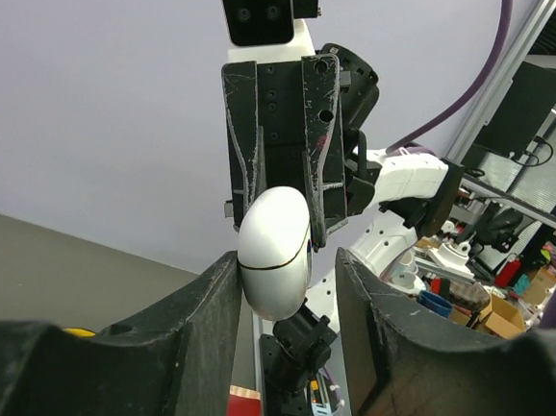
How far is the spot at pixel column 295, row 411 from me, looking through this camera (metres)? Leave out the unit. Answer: 0.556
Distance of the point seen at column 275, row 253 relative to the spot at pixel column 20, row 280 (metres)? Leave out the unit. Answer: 0.618
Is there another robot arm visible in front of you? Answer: Yes, another robot arm is visible.
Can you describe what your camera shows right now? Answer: A black robot gripper is holding a smooth white rounded object with a thin seam, with a white and black robot arm and a cluttered workspace in the background.
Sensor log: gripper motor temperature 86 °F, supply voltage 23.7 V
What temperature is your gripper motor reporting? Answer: 86 °F
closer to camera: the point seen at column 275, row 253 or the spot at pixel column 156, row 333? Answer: spot at pixel column 156, row 333
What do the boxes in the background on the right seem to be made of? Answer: They seem to be made of cardboard.
